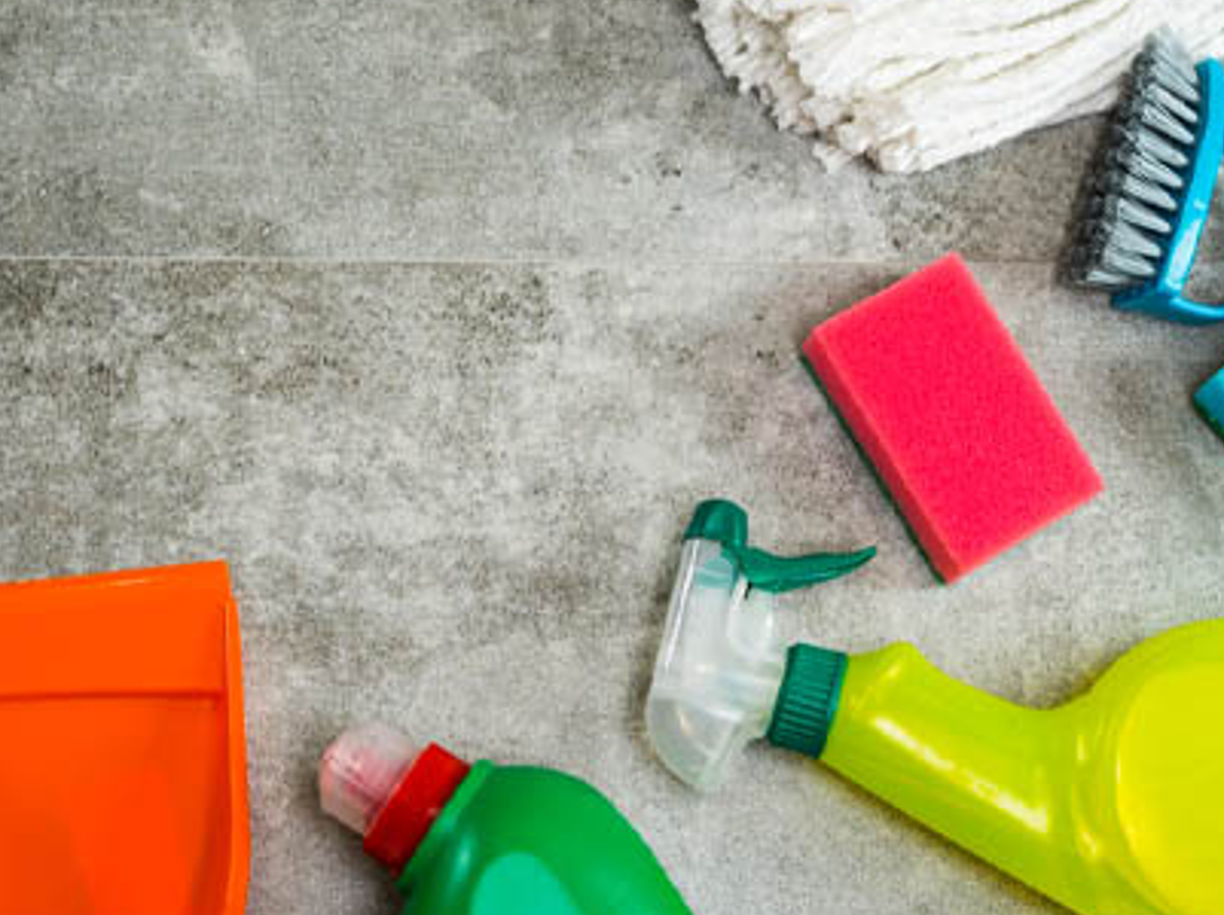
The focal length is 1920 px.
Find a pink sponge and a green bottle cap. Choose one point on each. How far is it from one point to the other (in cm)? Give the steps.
Pink sponge: at (950, 416), depth ~ 63.5 cm
Green bottle cap: at (807, 699), depth ~ 61.5 cm
Difference across the image ~ 10.4 cm
Depth difference = 63.5 - 61.5 = 2.0 cm
Distance = sqrt(difference across the image**2 + depth difference**2) = sqrt(10.4**2 + 2.0**2) = 10.6 cm
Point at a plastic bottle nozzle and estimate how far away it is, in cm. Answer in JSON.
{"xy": [724, 645], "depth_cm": 62.7}
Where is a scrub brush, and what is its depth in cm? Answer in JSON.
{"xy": [1167, 190], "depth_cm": 66.7}
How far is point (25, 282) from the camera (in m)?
0.650
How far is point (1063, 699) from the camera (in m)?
0.651
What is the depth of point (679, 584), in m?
0.635
